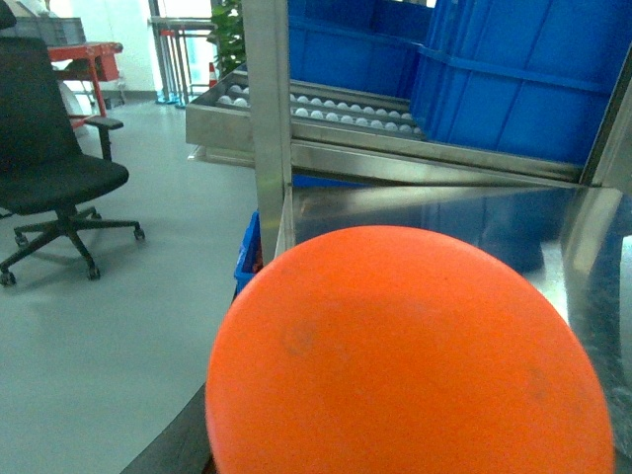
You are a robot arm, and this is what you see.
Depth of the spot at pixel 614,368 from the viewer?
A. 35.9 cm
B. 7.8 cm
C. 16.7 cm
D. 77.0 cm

A. 35.9 cm

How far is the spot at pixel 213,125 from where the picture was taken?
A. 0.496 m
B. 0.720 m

B. 0.720 m

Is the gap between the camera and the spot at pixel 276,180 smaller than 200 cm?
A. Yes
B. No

A. Yes

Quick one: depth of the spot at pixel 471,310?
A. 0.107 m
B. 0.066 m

B. 0.066 m

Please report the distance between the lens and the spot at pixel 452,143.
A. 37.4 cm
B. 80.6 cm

B. 80.6 cm

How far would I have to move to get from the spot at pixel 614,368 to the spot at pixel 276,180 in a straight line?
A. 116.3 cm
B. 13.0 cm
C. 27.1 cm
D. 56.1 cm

D. 56.1 cm

